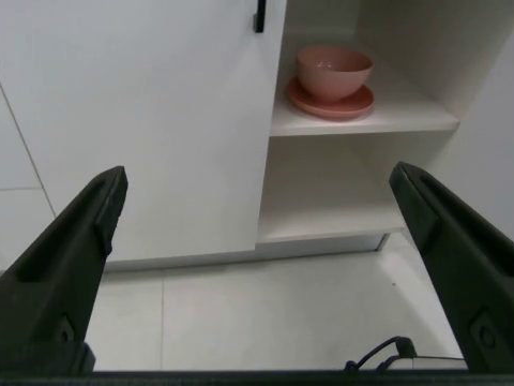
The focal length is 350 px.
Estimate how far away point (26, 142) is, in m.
0.54
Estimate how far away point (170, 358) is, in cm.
70.2
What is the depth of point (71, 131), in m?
0.53
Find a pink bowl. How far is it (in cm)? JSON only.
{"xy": [329, 84], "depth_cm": 62.7}
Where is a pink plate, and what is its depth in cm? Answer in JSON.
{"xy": [352, 106], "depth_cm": 64.7}
